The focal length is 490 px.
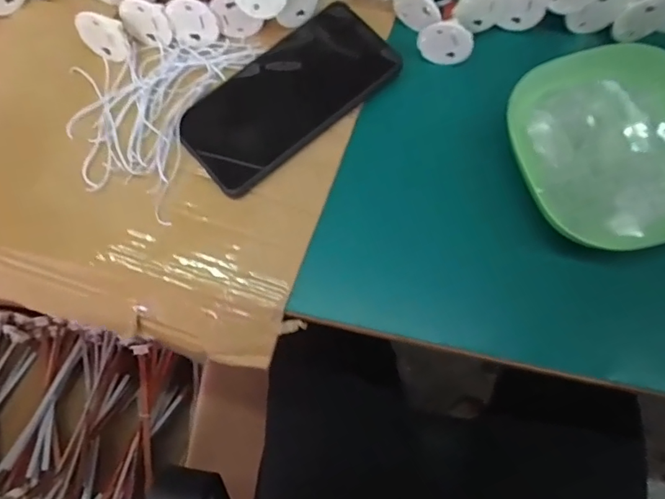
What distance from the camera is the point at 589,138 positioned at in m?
0.34

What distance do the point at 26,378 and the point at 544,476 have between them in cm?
98.1

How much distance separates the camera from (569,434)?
0.54 meters

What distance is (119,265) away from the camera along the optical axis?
344mm

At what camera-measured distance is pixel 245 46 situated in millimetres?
381

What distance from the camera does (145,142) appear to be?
359 mm

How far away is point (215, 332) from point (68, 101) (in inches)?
9.04

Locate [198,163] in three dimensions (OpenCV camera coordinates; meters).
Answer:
(-0.095, -0.061, 0.351)

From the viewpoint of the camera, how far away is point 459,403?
62.8 cm

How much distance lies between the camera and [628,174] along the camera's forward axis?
0.33 m

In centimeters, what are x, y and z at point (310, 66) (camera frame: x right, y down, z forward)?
(-2.4, -19.9, 53.5)

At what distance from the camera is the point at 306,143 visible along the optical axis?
1.156ft

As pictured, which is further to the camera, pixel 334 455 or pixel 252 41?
pixel 334 455

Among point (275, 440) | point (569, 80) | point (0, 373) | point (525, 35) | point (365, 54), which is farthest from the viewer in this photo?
point (0, 373)

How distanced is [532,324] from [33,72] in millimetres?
591

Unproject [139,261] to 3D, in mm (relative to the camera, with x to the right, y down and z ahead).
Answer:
(-132, 8, 342)

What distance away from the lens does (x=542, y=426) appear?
0.56 meters

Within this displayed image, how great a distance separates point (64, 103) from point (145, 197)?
0.423 feet

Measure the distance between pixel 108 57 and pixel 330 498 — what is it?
478mm

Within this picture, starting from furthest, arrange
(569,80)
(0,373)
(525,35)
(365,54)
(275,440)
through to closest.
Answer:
(0,373)
(275,440)
(365,54)
(525,35)
(569,80)

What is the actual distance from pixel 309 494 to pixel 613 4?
544 millimetres

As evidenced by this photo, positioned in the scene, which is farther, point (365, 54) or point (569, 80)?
point (365, 54)

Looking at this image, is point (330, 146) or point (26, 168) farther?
point (26, 168)
